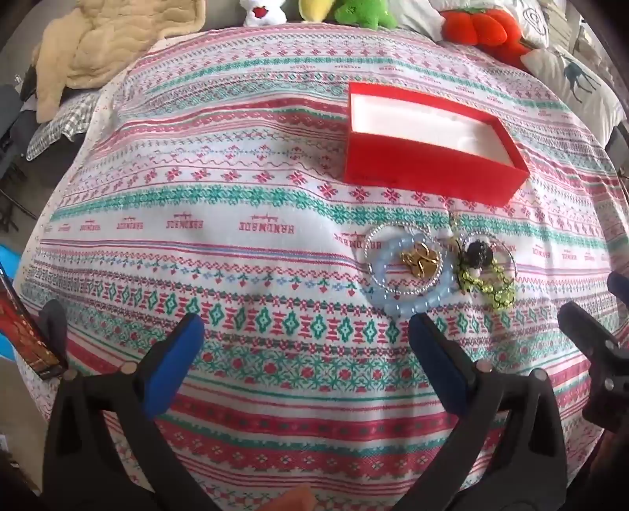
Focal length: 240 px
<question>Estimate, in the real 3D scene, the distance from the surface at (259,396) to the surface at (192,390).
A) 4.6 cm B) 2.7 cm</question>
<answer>A) 4.6 cm</answer>
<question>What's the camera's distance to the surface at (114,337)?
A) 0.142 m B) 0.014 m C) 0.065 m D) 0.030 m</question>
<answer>A) 0.142 m</answer>
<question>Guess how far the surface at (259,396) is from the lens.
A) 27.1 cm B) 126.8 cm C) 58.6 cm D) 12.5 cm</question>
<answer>D) 12.5 cm</answer>
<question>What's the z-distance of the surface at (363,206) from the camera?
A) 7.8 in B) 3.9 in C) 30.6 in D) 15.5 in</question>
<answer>A) 7.8 in</answer>
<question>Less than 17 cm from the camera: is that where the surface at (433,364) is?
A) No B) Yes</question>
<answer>B) Yes</answer>
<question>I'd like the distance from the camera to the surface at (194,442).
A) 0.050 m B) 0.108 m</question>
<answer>B) 0.108 m</answer>
